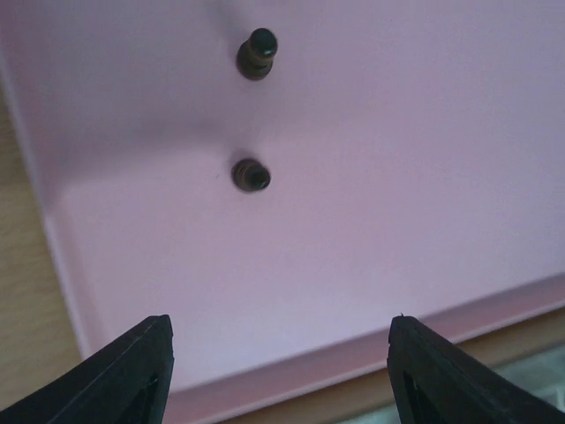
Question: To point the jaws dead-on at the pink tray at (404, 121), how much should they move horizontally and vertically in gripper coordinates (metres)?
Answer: 0.06 m right; 0.04 m up

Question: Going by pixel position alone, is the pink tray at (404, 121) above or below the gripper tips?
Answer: above

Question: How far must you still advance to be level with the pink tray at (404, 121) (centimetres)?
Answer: 11 cm

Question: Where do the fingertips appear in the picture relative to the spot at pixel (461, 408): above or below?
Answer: above

